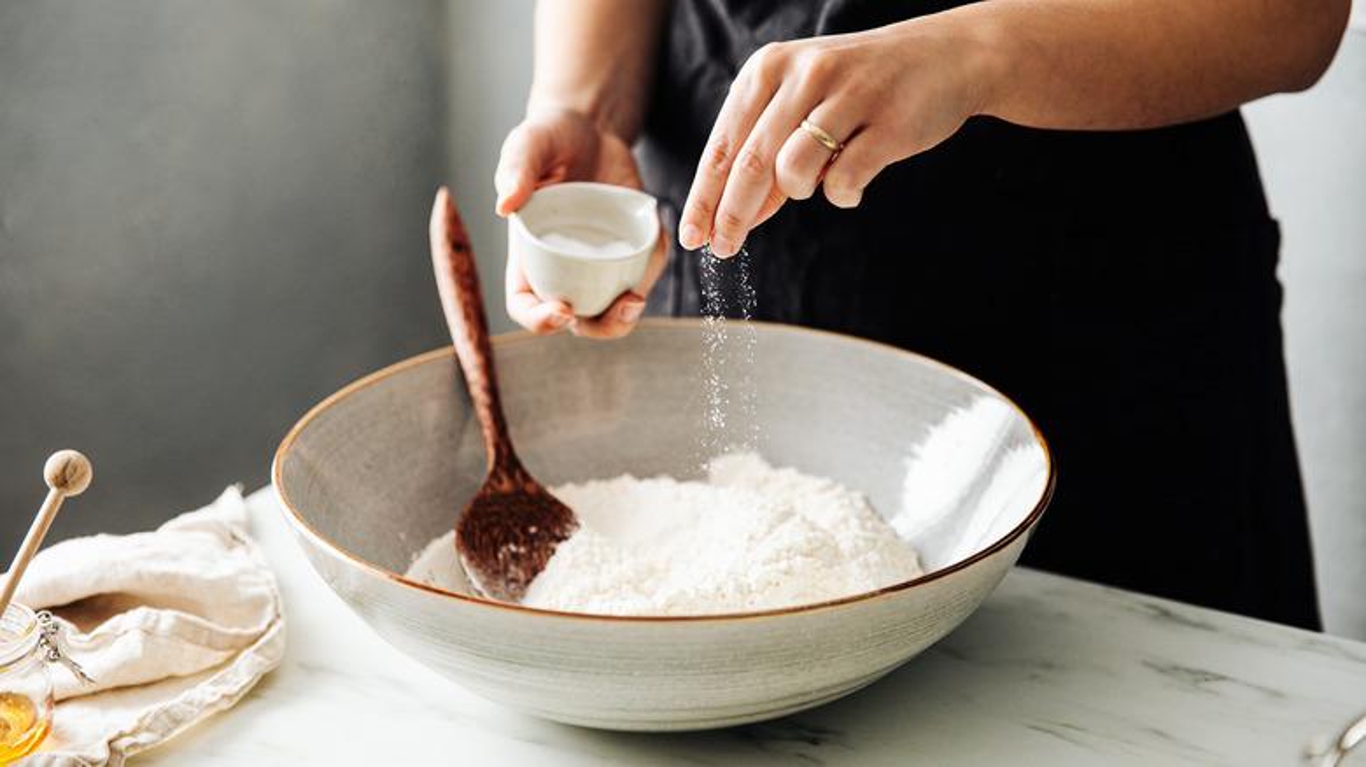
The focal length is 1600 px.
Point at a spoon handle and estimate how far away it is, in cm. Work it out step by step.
Location: (470, 328)
Opposite edges: (438, 191), (505, 471)
Size in the image = √((505 - 438)² + (471 - 191)²) = 288 px
True size ≈ 15.2 cm
Depth = focal length × true size / size in the image = 1600 × 15.2 / 288 = 84.4 cm
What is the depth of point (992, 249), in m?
0.910
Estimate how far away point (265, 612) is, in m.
0.736
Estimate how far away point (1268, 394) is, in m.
0.935
